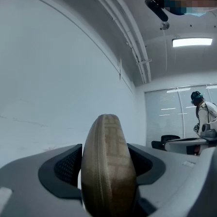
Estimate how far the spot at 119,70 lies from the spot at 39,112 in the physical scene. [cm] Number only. 139.7
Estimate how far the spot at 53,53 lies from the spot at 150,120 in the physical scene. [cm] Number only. 237.0
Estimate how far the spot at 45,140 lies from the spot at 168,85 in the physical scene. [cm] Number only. 286.8
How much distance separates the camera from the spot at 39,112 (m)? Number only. 0.304
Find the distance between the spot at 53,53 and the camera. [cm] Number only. 36.7
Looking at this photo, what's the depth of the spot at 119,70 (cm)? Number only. 132.5
